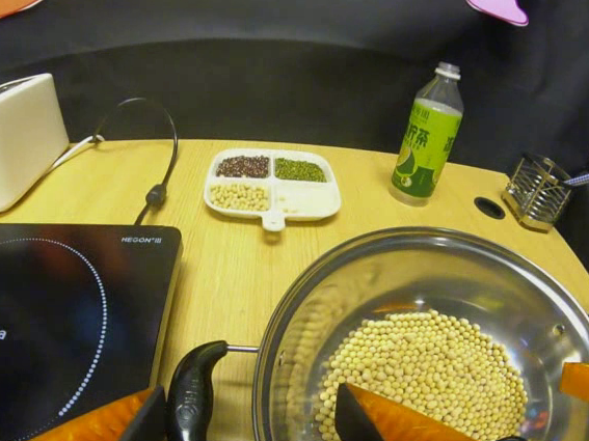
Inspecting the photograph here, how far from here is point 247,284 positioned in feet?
0.874

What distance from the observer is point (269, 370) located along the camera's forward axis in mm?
134

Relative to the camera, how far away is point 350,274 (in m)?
0.205

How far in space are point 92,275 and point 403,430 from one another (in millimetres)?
211

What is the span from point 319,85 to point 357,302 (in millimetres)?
449

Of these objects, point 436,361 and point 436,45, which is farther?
point 436,45

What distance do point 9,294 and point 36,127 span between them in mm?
310

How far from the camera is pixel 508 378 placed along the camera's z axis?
19.5 centimetres

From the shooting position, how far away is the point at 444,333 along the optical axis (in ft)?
0.743

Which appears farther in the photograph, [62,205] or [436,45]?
[436,45]

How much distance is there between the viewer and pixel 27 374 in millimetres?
120

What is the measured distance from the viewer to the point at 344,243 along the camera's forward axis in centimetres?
20.5

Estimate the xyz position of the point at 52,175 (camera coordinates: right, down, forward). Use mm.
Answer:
(-338, -84, 378)

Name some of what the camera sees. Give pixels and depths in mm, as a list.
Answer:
- rack [538,190]: 385 mm
- cooktop [12,331]: 140 mm
- desk [221,258]: 287 mm
- bottle [426,147]: 349 mm
- dish [273,195]: 358 mm
- pot [430,383]: 191 mm

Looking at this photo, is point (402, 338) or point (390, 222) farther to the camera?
point (390, 222)

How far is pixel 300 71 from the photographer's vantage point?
0.508 metres

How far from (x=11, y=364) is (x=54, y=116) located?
425 mm

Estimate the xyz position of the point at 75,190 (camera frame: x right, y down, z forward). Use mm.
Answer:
(-273, -51, 352)
